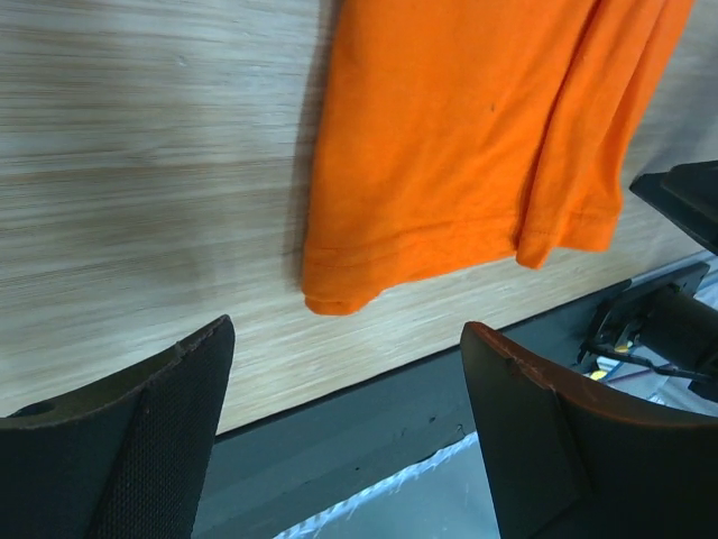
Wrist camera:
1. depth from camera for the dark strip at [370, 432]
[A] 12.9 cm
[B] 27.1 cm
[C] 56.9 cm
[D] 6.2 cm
B
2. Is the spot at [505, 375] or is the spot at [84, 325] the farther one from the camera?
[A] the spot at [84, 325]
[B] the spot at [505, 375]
A
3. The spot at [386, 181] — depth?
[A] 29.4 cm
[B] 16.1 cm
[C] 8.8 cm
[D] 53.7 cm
B
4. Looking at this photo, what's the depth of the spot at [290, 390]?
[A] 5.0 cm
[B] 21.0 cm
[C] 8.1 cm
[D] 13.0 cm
B
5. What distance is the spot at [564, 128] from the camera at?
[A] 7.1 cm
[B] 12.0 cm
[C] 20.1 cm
C
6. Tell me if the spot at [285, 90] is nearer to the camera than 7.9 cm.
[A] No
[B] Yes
A
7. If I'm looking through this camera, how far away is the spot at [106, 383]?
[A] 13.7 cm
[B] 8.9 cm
B
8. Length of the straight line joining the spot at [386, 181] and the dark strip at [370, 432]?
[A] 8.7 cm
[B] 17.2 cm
B
